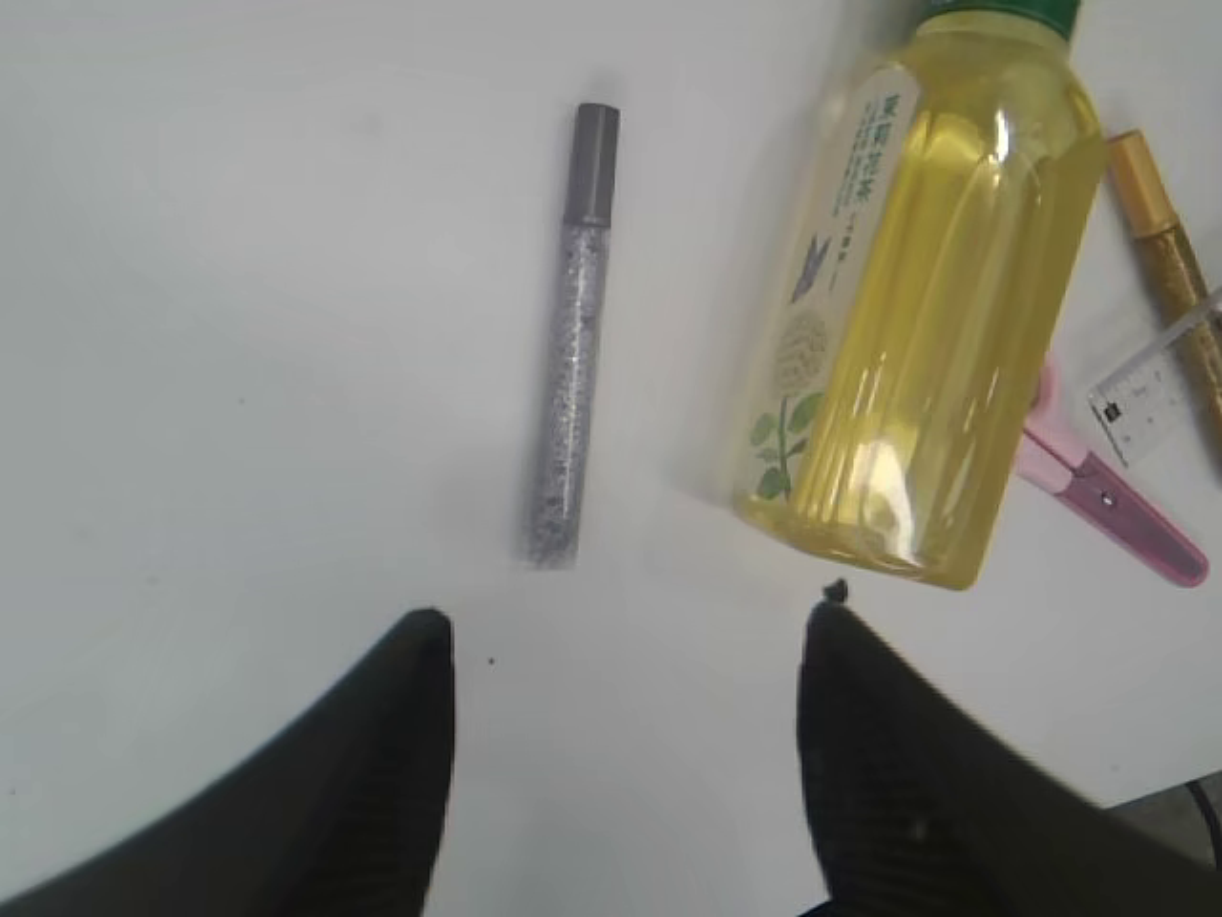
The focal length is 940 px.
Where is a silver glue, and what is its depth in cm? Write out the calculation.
Pixel: (569, 362)
Endpoints: (547, 567), (601, 104)
Apparent size = sqrt((601 - 547)^2 + (567 - 104)^2) = 466 px
True size ≈ 12.7 cm
Distance from the camera = focal length * true size / apparent size = 940 * 12.7 / 466 = 25.6 cm
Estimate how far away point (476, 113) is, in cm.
25.5
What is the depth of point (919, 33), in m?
0.249
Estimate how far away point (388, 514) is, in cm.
26.1
